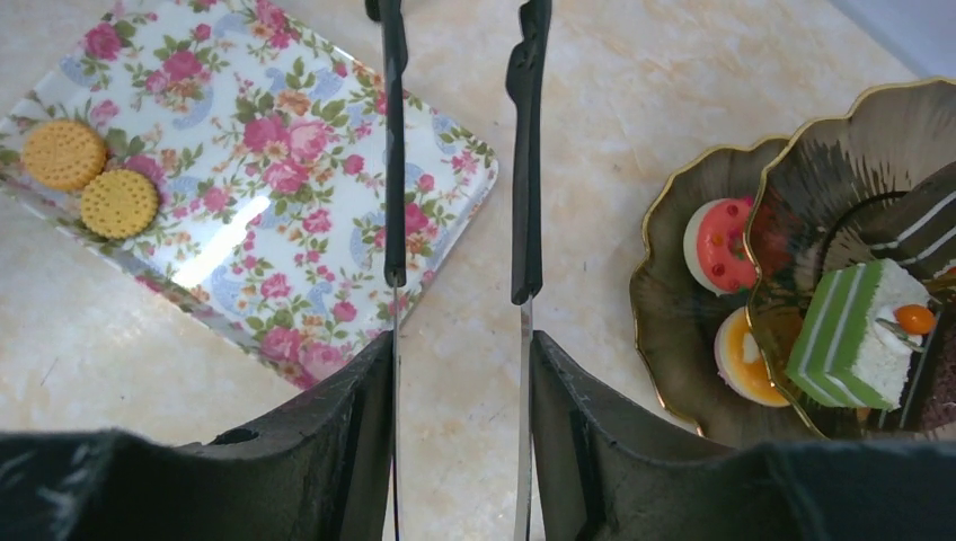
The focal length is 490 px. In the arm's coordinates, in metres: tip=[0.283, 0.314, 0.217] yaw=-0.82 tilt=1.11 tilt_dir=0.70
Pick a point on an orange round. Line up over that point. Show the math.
Orange round: pixel (914, 316)
Spot straight below the gripper: (439, 369)
Error right in the picture ~ 0.198 m
Error up in the picture ~ 0.017 m
Picture right, in the arm's axes = (cos(yaw), sin(yaw)) = (cos(-0.82), sin(-0.82)) = (0.682, -0.731)
Picture up, in the arm's axes = (-sin(yaw), cos(yaw)) = (0.731, 0.682)
Move = error right * picture right + error up * picture up = 0.198 * (0.682, -0.731) + 0.017 * (0.731, 0.682) = (0.147, -0.133) m
Target = tip + move = (0.283, 0.314) + (0.147, -0.133) = (0.430, 0.181) m
Length of the move = sqrt(0.147**2 + (-0.133)**2) = 0.198 m
Already lined up (within 0.02 m)? 0.198 >= 0.02, so no
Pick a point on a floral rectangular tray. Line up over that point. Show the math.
Floral rectangular tray: pixel (233, 107)
Spot straight below the gripper: (439, 369)
Error right in the picture ~ -0.155 m
Error up in the picture ~ 0.186 m
Picture right, in the arm's axes = (cos(yaw), sin(yaw)) = (cos(-0.82), sin(-0.82)) = (0.682, -0.731)
Picture up, in the arm's axes = (-sin(yaw), cos(yaw)) = (0.731, 0.682)
Move = error right * picture right + error up * picture up = -0.155 * (0.682, -0.731) + 0.186 * (0.731, 0.682) = (0.030, 0.240) m
Target = tip + move = (0.283, 0.314) + (0.030, 0.240) = (0.313, 0.554) m
Length of the move = sqrt(0.030**2 + 0.240**2) = 0.242 m
Already lined up (within 0.02 m)? 0.242 >= 0.02, so no
